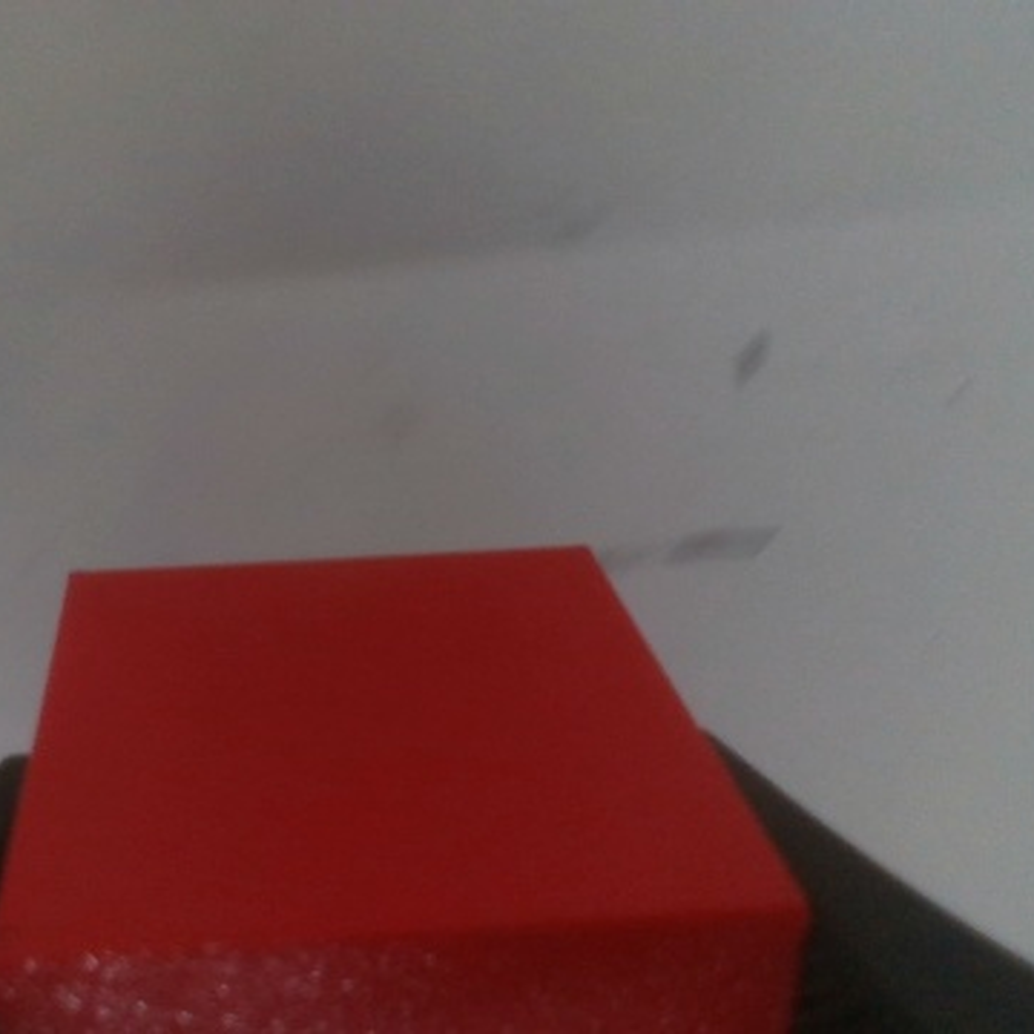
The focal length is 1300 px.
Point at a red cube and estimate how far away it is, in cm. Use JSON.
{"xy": [374, 776], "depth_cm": 8.7}
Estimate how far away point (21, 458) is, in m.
0.179
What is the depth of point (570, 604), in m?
0.113
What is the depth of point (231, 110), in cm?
16.9
